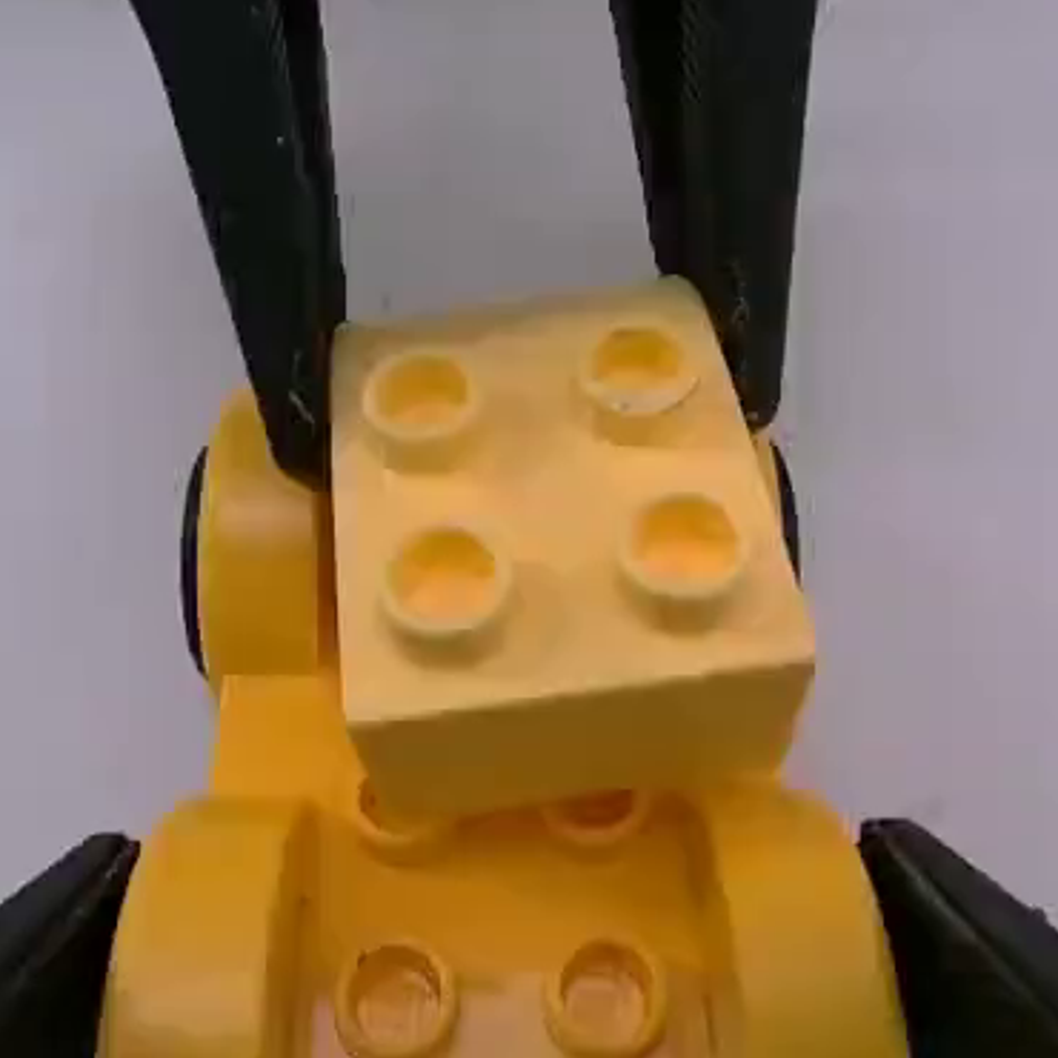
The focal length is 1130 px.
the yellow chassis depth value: 0.09 m
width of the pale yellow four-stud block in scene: 0.03 m
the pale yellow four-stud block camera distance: 0.09 m
